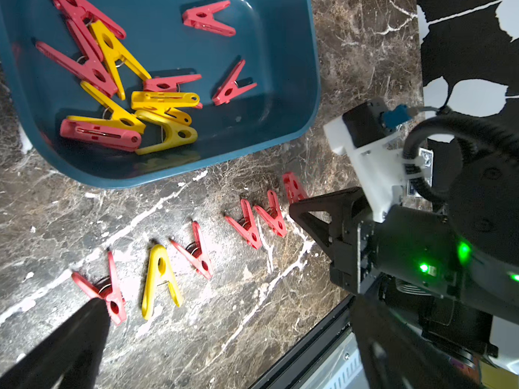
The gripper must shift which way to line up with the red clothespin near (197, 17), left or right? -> Left
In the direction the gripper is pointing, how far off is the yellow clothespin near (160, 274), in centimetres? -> About 10 centimetres
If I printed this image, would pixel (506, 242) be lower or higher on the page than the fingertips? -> Higher
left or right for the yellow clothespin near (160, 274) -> Left
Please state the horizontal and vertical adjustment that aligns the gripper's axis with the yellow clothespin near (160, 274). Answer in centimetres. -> Left: 6 centimetres / down: 9 centimetres
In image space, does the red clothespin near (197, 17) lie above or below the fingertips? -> Above
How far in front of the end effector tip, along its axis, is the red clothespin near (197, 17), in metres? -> About 0.21 metres
